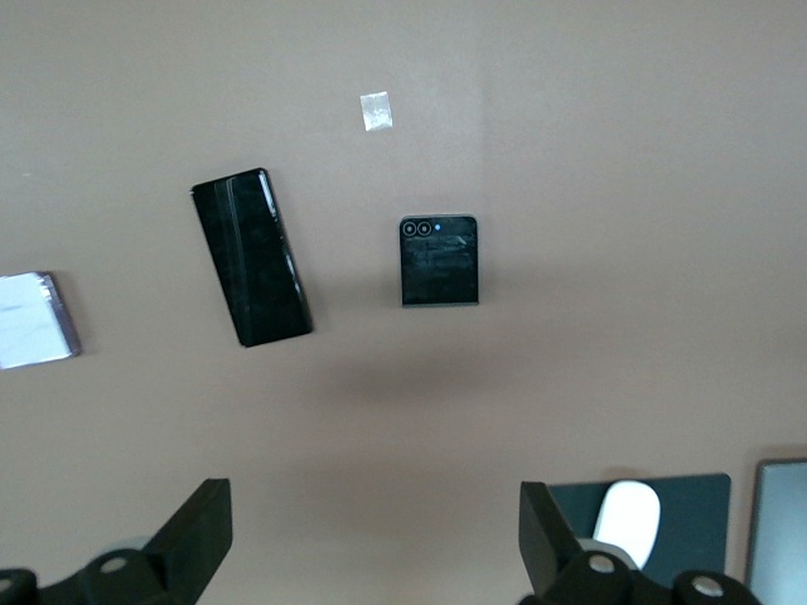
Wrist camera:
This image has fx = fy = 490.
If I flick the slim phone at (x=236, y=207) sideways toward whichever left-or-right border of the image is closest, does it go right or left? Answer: Left
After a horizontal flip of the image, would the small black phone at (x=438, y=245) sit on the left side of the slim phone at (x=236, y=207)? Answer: Yes
